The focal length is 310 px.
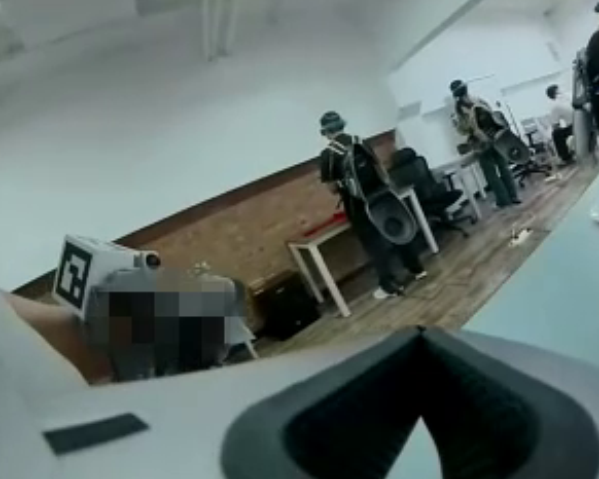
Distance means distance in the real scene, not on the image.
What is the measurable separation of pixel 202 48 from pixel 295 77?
1001mm

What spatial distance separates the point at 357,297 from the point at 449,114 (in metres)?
2.743

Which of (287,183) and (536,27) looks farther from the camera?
(536,27)

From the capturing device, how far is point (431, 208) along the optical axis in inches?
123.22

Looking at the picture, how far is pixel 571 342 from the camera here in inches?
11.48

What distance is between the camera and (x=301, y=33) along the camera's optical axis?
314.7 cm

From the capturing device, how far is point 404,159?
3401mm

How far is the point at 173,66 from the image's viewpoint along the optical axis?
2.895m

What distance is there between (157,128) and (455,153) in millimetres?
3516

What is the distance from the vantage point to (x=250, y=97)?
3.079m

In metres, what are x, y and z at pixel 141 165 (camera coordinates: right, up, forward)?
(-1.464, 0.603, 2.893)

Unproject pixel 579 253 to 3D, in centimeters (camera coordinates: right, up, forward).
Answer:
(48.5, -5.3, 41.3)

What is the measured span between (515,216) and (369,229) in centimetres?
151.8

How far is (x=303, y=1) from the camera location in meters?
2.975

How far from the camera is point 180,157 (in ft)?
9.726

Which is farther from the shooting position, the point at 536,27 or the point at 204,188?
the point at 536,27

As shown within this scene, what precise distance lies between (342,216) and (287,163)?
795mm

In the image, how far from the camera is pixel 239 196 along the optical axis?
3.188 meters

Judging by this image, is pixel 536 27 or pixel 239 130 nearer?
pixel 239 130

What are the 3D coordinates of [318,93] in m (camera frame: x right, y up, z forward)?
(0.126, 1.566, 3.223)

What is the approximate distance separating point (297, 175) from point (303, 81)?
3.399 feet
